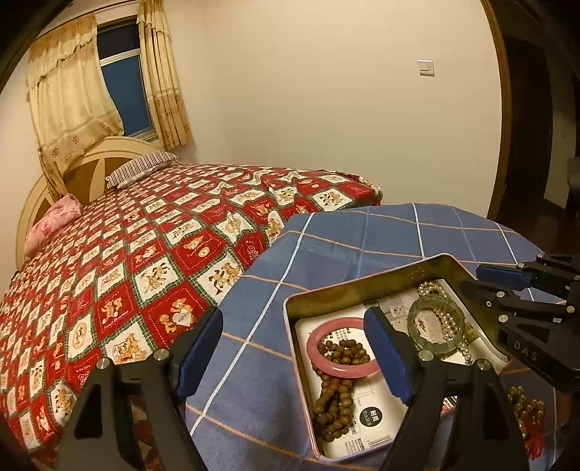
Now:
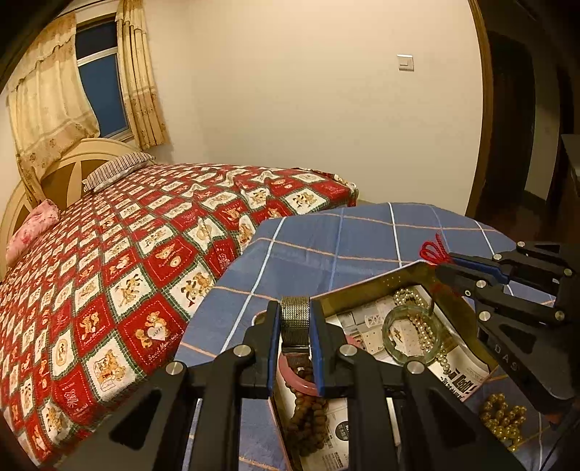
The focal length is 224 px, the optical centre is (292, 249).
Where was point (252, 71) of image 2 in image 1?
[275, 75]
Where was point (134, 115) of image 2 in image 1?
[158, 115]
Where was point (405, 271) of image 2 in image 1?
[428, 265]
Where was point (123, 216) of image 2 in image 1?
[149, 210]
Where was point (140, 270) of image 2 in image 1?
[167, 259]
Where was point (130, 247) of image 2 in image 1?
[157, 238]
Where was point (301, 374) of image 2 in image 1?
[330, 357]
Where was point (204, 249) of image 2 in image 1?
[233, 241]
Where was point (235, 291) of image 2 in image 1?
[264, 280]
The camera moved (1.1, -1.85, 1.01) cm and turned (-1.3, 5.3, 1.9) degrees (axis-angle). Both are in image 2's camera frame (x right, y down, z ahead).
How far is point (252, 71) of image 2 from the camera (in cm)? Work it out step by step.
Match in image 1: (275, 75)
Lens distortion: too large to triangulate
Depth ≈ 131.1 cm
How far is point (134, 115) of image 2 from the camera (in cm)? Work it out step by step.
Match in image 1: (158, 115)
Lens distortion: too large to triangulate
Depth ≈ 134.6 cm
